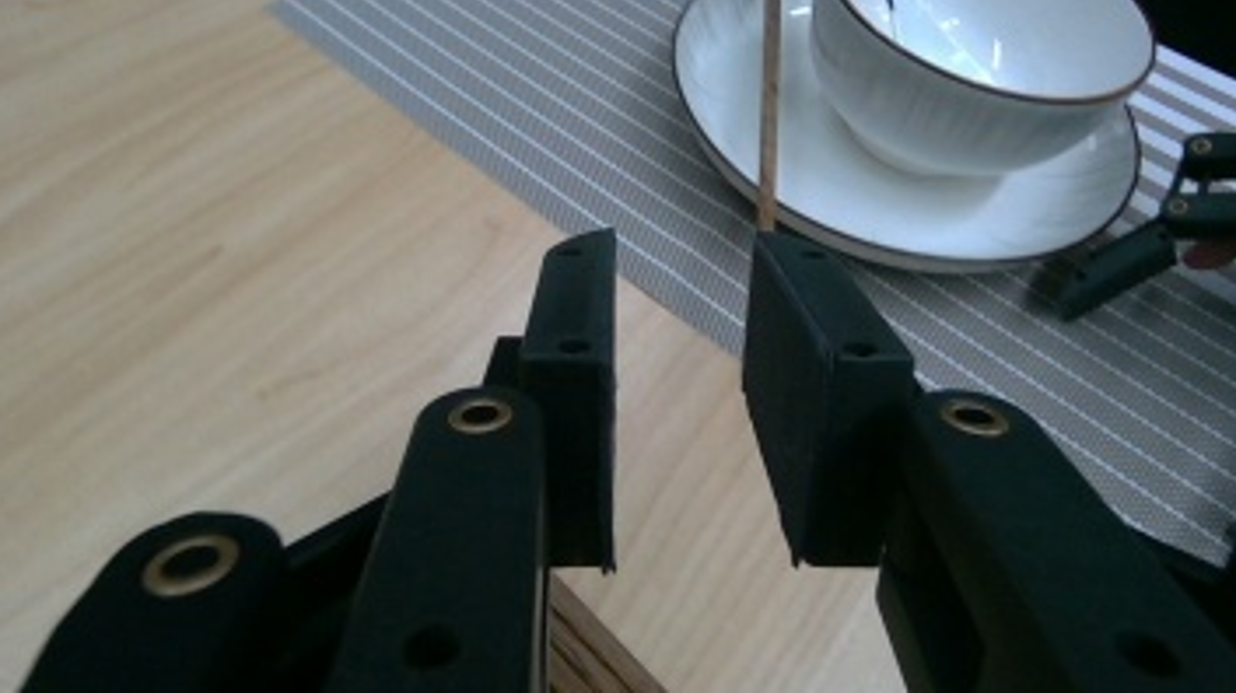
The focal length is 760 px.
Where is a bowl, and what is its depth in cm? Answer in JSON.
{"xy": [1041, 19], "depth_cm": 28.8}
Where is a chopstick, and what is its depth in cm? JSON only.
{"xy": [768, 26], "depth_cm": 30.0}
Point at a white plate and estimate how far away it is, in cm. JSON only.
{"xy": [940, 225], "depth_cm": 28.5}
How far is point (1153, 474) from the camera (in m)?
0.241
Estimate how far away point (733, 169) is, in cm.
26.0
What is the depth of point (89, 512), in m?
0.207
